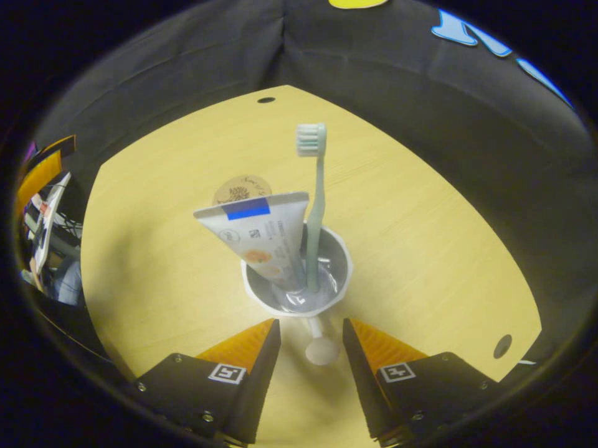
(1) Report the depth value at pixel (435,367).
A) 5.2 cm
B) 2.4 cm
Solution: A)
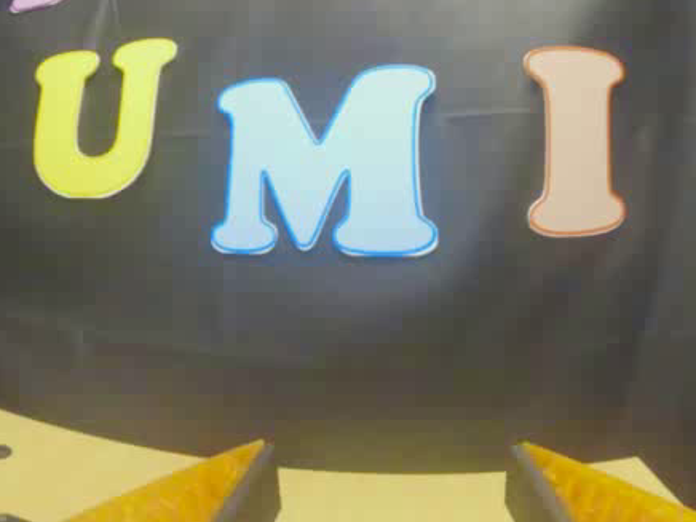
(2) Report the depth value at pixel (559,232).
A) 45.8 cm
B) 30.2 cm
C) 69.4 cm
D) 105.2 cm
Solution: C)
